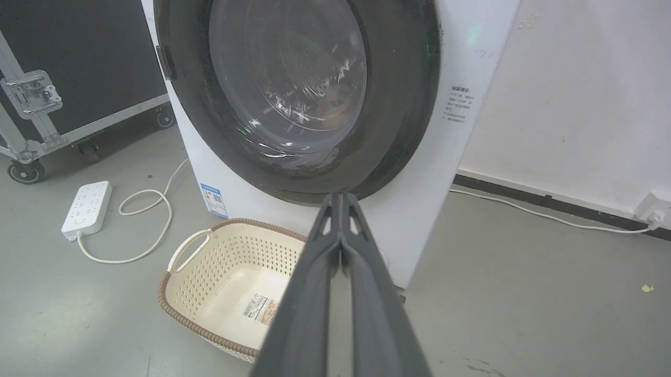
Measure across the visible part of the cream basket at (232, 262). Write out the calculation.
True size ≈ 25.2 cm
Endpoints: (201, 336), (251, 220)
Apparent size = sqrt((251 - 201)^2 + (336 - 220)^2) = 126 px
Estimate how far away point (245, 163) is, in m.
0.53
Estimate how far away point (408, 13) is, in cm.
27.9
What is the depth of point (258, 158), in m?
0.52
